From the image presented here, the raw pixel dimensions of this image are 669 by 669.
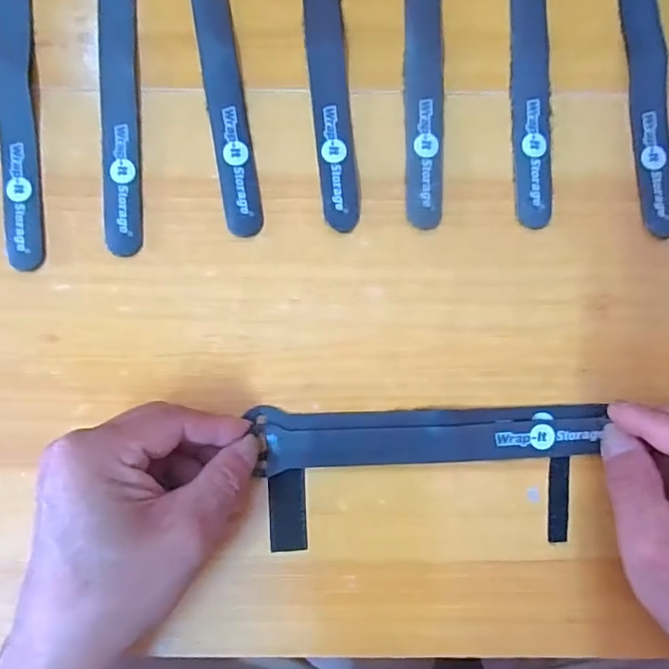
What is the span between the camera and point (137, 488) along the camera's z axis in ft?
0.716

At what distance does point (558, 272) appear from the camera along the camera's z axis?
0.956 ft

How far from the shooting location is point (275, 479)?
0.274 meters

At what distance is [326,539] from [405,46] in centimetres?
26.3

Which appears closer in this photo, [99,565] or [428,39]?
[99,565]

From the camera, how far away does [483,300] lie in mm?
289

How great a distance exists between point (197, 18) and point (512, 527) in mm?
317

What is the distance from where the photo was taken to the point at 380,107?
1.017 feet

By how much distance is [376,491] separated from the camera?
27.2 centimetres

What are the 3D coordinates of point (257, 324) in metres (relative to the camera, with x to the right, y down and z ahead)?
(-0.040, -0.002, 0.291)

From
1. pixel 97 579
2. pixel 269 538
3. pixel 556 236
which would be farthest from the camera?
pixel 556 236

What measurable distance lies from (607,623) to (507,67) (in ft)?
0.981

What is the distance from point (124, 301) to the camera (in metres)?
0.294

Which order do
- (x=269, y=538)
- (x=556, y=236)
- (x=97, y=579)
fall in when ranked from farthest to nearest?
1. (x=556, y=236)
2. (x=269, y=538)
3. (x=97, y=579)

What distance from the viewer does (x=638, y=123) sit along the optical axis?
304 millimetres

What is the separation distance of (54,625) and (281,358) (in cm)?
15.8

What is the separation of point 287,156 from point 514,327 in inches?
5.90

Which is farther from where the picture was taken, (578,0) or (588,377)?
(578,0)

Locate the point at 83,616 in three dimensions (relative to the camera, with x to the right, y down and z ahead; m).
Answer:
(-0.098, 0.111, 0.196)

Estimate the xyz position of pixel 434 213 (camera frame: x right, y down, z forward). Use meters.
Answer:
(0.053, -0.059, 0.296)

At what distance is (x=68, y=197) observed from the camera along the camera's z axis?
0.305 metres

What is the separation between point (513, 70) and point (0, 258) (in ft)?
0.943

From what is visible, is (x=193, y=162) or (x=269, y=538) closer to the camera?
(x=269, y=538)
